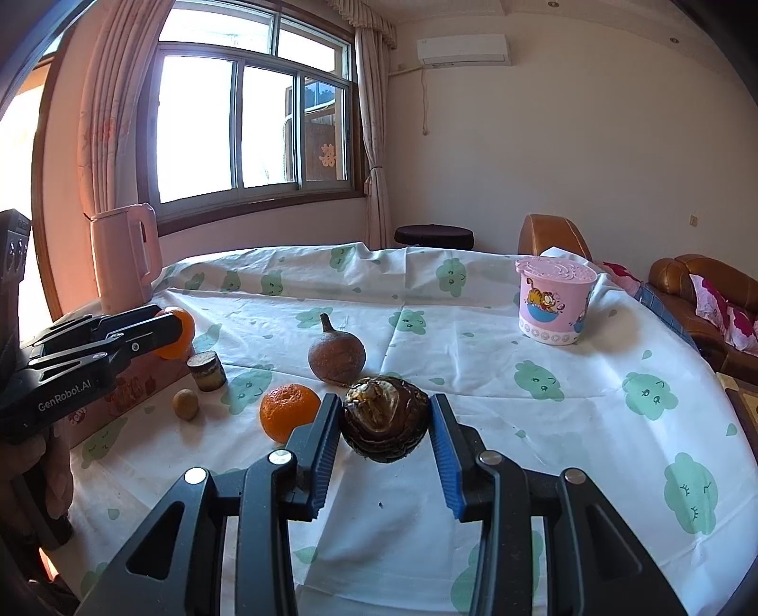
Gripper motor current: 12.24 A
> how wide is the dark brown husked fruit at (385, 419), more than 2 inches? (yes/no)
No.
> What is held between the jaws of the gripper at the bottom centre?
a dark brown, shiny round object
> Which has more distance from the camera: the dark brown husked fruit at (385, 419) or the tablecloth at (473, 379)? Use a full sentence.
Measured from the camera, the farther of the tablecloth at (473, 379) and the dark brown husked fruit at (385, 419) is the tablecloth.
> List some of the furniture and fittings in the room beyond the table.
window, curtains, air conditioner, brown sofa, pillows, dark round stool
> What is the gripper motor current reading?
12.24 A
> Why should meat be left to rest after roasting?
Resting lets the juices settle back into the meat, so it stays moist when cut.
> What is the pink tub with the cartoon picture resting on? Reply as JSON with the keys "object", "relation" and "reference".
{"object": "pink tub", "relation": "on", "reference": "cloth-covered table"}
